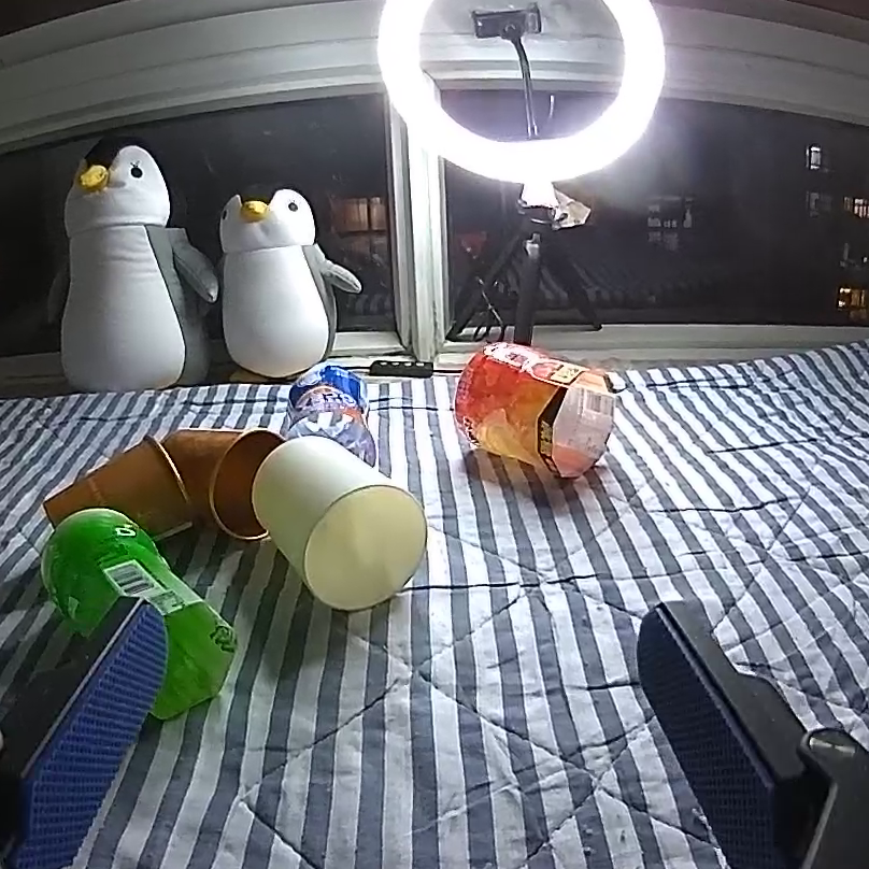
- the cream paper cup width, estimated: 0.07 metres
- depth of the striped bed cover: 0.22 metres
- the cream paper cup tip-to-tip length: 0.11 metres
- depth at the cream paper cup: 0.34 metres
